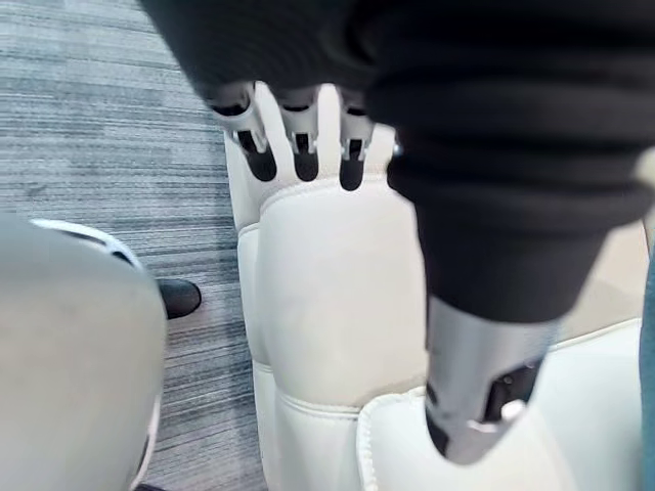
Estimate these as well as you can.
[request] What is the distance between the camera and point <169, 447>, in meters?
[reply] Point <169, 447> sits about 0.507 meters away.
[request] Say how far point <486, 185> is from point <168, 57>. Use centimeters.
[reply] Roughly 75.8 centimeters in a straight line.
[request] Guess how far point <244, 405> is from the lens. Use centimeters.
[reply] About 55.8 centimeters.
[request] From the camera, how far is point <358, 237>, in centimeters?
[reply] It's 26.4 centimeters away.
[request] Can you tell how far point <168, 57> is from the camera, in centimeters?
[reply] Roughly 60.2 centimeters.
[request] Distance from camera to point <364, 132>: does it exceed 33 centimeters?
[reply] nope
